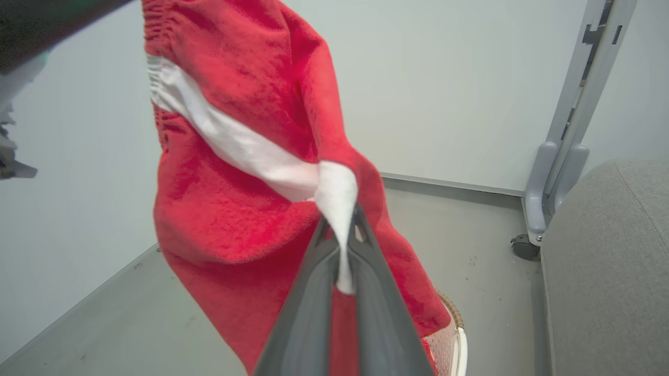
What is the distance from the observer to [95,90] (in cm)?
54.6

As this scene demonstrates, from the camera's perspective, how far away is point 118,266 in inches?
26.89

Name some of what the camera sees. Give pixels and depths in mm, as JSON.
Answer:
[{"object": "basket", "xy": [445, 346], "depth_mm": 417}]

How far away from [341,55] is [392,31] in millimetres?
163

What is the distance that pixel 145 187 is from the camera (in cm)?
68.8

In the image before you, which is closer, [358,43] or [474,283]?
[474,283]

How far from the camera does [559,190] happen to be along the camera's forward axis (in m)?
0.686

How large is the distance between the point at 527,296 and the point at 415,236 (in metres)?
0.311

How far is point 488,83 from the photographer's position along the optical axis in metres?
0.643

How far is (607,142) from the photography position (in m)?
0.597

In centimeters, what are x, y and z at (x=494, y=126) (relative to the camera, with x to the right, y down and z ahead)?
(43.6, -22.3, 69.2)

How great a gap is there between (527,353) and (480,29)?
0.727m

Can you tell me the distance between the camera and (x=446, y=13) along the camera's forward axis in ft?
1.968

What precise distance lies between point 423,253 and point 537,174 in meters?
0.392

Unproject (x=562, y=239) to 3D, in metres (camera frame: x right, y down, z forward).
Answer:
(0.401, 0.059, 0.436)

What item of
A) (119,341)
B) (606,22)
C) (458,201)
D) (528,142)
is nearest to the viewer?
(606,22)

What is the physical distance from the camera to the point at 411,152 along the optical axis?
33.02 inches

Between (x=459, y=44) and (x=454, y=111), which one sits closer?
(x=459, y=44)
